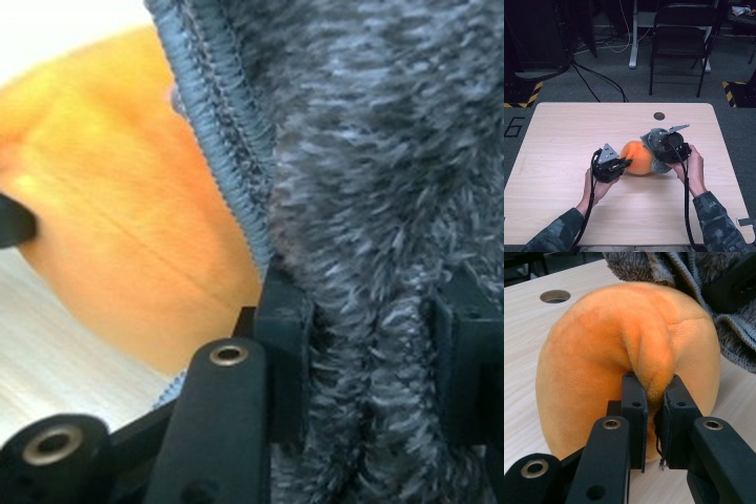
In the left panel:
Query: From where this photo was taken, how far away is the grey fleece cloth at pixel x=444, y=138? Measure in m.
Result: roughly 0.070 m
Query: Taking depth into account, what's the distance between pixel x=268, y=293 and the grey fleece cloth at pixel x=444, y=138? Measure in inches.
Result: roughly 1.6 in
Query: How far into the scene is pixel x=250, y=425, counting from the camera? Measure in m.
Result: roughly 0.056 m
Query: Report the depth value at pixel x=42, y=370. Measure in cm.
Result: roughly 22.7 cm
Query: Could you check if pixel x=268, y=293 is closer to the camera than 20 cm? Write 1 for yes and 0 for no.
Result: 1
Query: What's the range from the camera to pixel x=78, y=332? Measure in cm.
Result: roughly 23.2 cm
